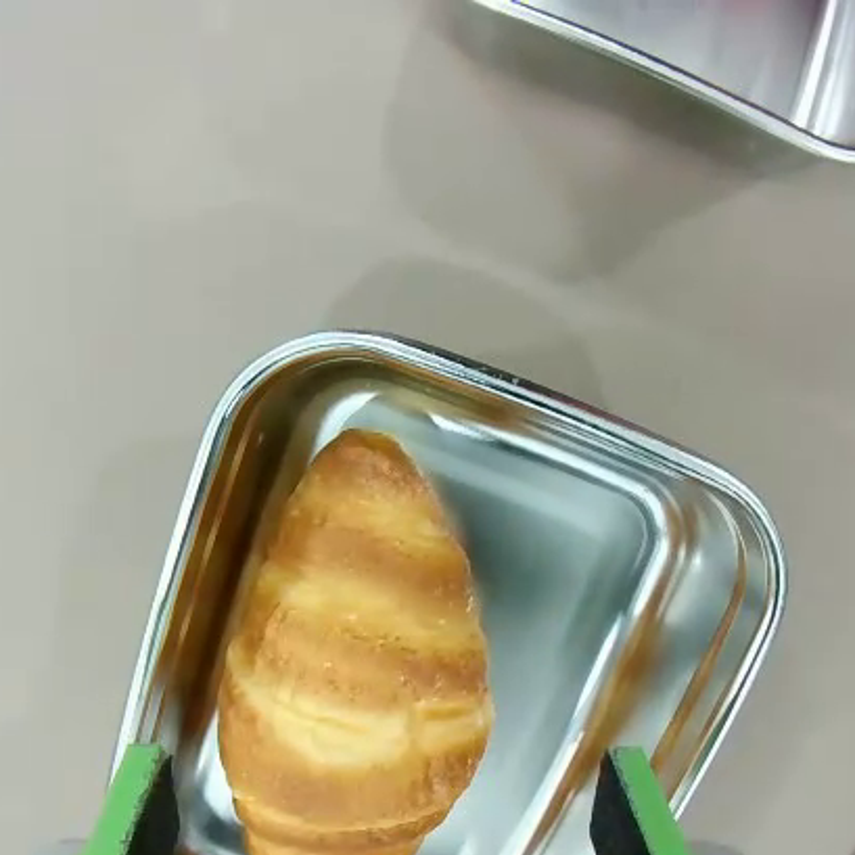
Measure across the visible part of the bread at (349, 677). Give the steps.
Real size ≈ 6.7 cm
Edges: (218, 689), (489, 666)
Size in pixels = √((489 - 218)² + (689 - 666)²) = 272 px
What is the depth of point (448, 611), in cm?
17.7
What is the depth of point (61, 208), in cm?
18.9
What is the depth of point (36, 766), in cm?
23.4
